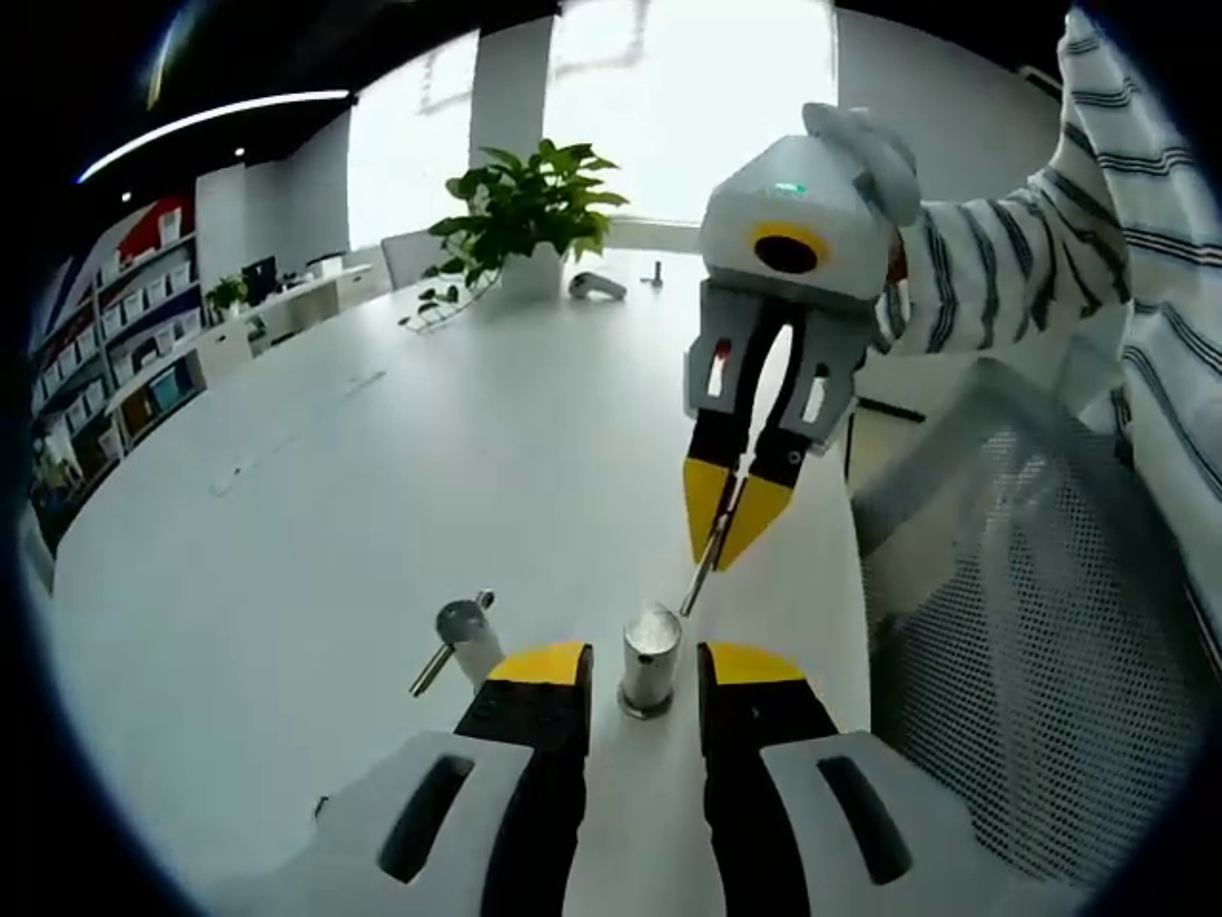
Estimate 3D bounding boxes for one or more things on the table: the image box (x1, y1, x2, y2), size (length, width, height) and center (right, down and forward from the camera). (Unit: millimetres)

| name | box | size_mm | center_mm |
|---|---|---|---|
| silver metal cylinder | [619, 602, 682, 718] | [20, 20, 66] | [15, 88, 146] |

